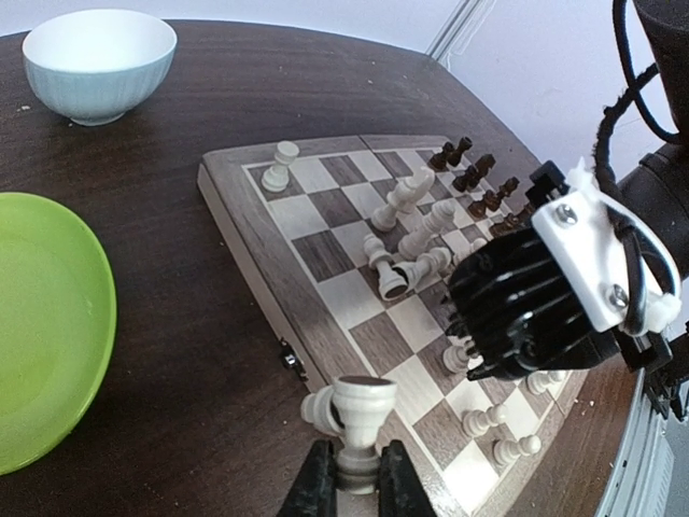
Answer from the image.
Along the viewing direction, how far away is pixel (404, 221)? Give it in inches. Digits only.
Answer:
10.4
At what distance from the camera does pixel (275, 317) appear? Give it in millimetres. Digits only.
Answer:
190
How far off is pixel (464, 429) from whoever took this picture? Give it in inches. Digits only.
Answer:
7.3
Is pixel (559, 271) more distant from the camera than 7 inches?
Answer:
Nope
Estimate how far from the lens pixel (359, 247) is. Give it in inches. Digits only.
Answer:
9.0
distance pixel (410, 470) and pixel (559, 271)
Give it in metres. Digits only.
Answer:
0.060
